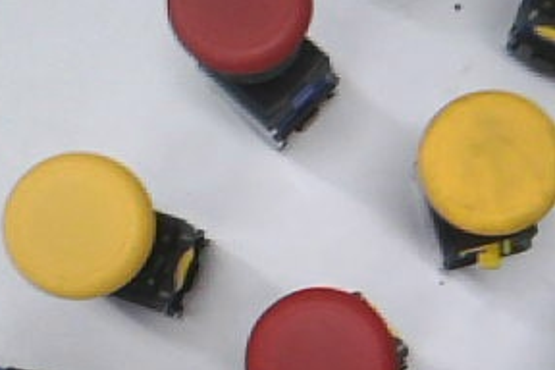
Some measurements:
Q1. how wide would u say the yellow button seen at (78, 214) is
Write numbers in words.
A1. Four centimetres.

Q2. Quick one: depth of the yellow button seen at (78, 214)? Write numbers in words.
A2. Twenty-four centimetres.

